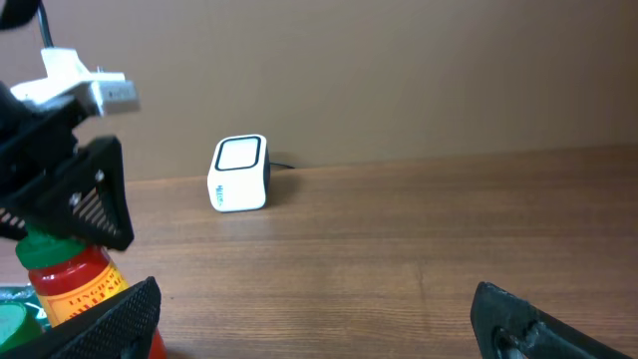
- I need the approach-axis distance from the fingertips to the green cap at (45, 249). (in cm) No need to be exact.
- Approx. 9 centimeters.
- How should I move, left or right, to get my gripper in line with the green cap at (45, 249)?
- Left.
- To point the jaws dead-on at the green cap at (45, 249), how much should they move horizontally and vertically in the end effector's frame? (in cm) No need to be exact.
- 17 centimeters to the left, 5 centimeters down.
